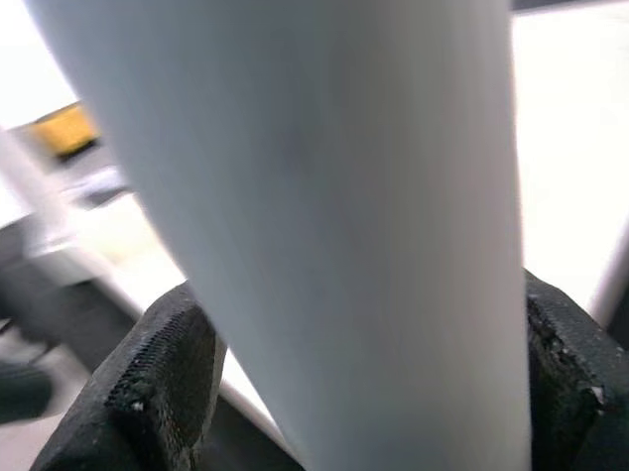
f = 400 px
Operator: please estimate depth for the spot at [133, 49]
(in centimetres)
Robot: 5.0cm.
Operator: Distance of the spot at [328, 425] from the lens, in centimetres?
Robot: 6.2cm.
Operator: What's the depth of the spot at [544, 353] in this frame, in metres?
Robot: 0.066m.
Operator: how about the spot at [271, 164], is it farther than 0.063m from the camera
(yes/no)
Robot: No.
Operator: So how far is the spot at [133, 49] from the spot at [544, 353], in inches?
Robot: 3.0in.
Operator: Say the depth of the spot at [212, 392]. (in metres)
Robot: 0.078m.
